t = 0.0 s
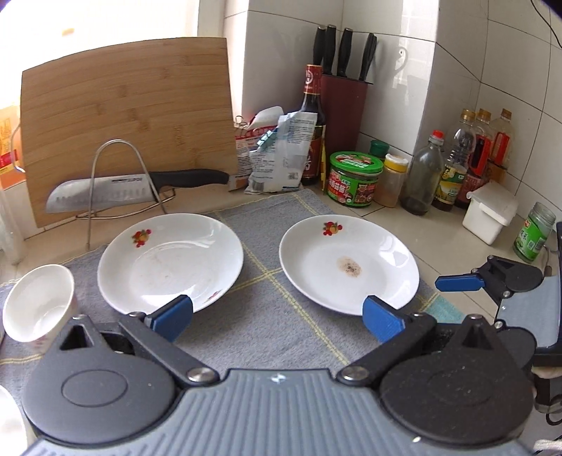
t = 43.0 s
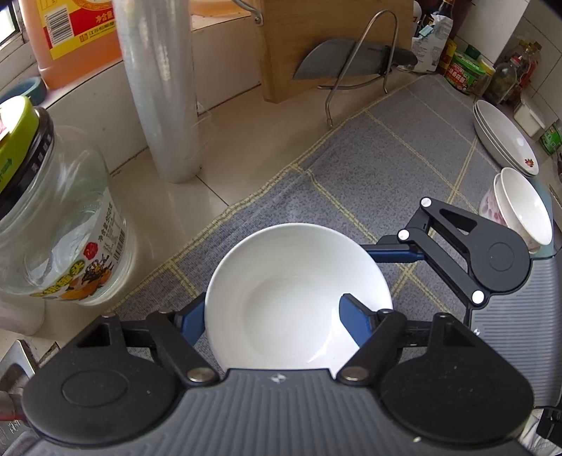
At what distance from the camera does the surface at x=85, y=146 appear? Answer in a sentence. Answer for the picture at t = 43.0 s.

I'd say 120 mm.

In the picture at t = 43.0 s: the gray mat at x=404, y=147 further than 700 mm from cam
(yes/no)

no

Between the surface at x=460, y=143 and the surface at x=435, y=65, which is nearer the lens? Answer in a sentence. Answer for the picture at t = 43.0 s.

The surface at x=460, y=143 sits closer.

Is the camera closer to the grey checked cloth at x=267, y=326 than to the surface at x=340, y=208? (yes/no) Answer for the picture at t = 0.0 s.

yes

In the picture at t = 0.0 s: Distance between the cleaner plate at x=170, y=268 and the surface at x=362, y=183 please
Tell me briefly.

341 mm

